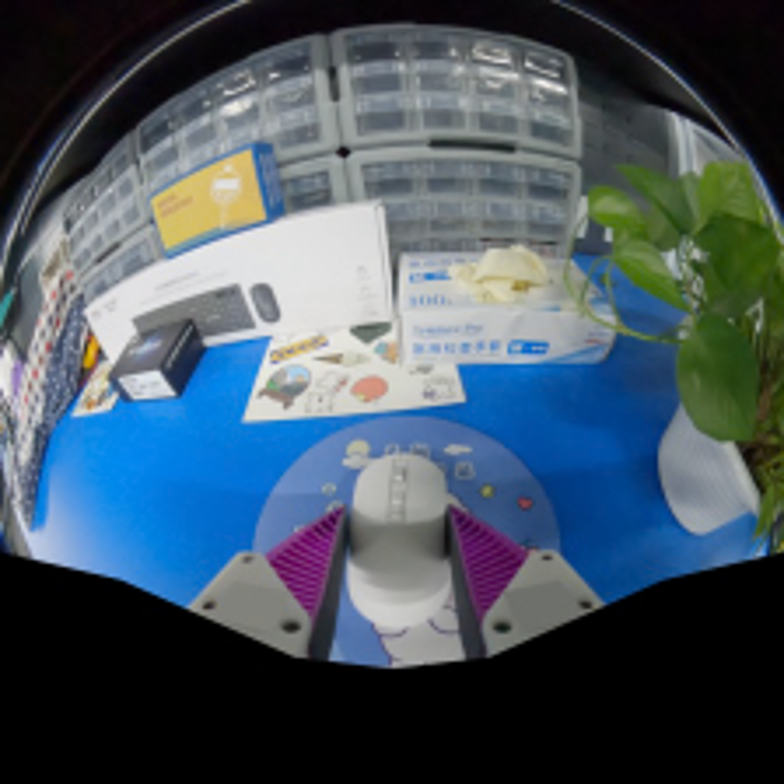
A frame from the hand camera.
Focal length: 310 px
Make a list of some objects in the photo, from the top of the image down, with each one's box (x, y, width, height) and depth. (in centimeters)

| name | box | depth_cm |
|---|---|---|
| yellow blue box | [150, 144, 134, 112] | 22.1 |
| clear plastic drawer cabinet | [346, 147, 235, 109] | 30.0 |
| clear plastic drawer cabinet | [280, 158, 70, 56] | 27.7 |
| white keyboard box | [88, 203, 304, 157] | 29.5 |
| small black box | [108, 322, 95, 80] | 27.7 |
| sticker sheet | [245, 322, 221, 102] | 30.0 |
| round blue mouse pad | [252, 416, 308, 252] | 20.9 |

